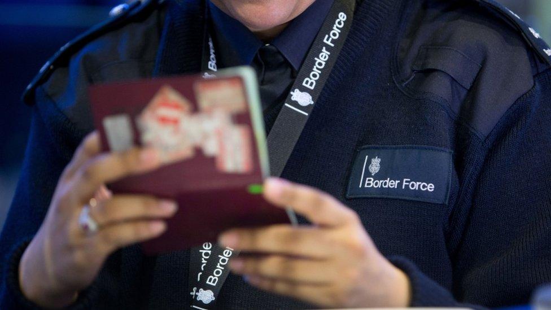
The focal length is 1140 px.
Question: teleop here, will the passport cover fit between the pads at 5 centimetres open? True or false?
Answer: False.

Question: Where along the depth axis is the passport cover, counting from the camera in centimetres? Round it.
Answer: 86

